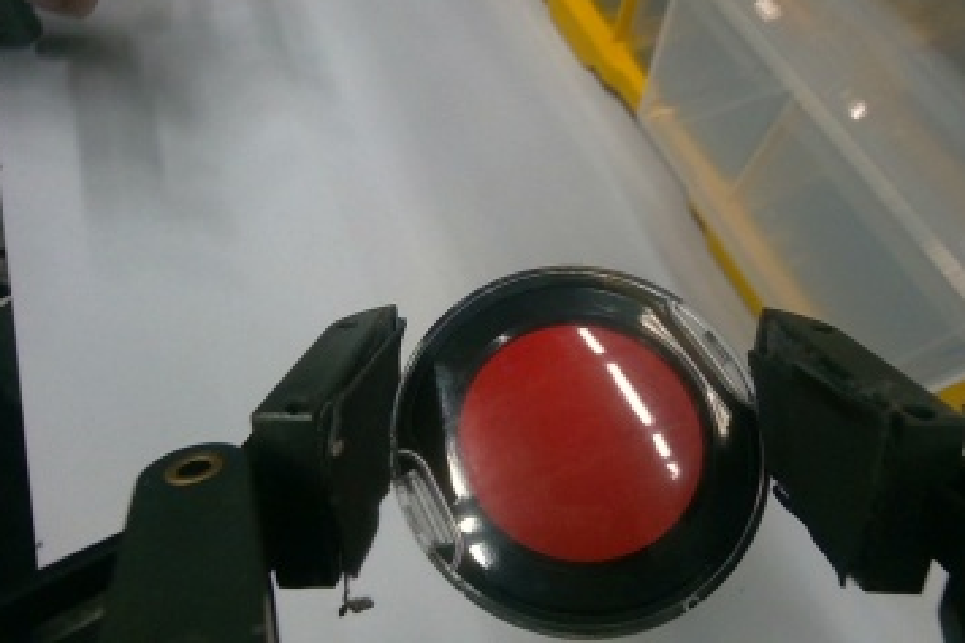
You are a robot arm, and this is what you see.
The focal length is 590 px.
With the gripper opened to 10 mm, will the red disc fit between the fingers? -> no
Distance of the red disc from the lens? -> 82 mm
